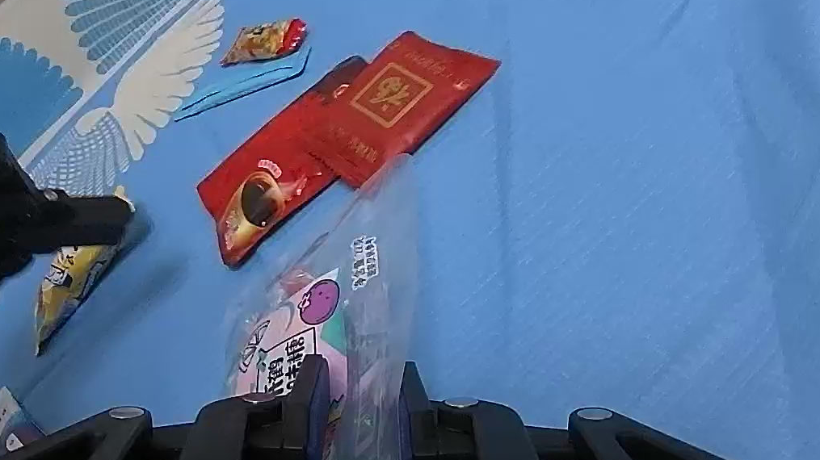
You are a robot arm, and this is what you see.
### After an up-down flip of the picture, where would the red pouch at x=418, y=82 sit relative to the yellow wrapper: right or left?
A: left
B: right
B

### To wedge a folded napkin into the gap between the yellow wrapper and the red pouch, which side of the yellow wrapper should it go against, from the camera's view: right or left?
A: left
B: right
B

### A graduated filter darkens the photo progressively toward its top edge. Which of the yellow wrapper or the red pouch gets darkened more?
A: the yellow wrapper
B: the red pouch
B

